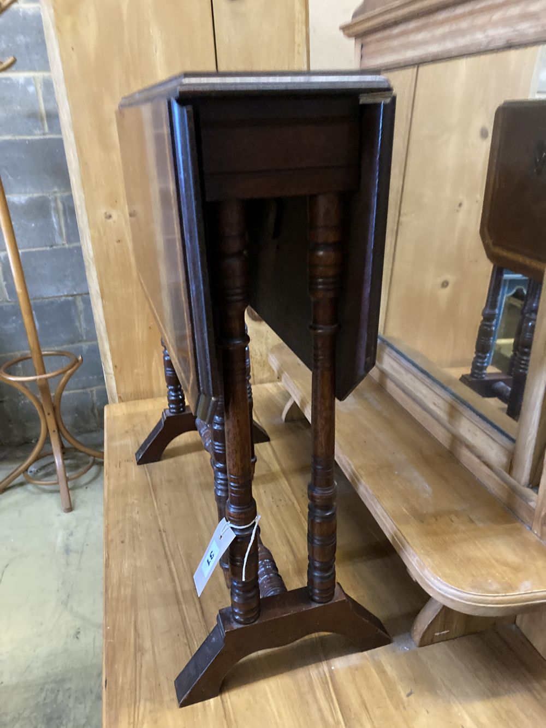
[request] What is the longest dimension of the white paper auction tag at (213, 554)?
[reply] About 8.6 centimetres, I think.
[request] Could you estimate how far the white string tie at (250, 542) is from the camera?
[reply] 79.1 centimetres from the camera.
